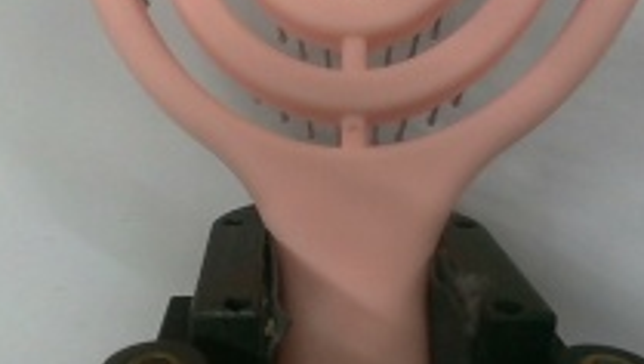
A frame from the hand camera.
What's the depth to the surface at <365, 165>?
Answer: ~8.7 cm
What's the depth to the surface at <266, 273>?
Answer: ~8.4 cm
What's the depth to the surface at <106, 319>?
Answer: ~12.7 cm
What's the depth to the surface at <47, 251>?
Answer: ~13.1 cm
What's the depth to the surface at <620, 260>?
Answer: ~13.1 cm
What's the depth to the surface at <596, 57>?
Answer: ~8.6 cm
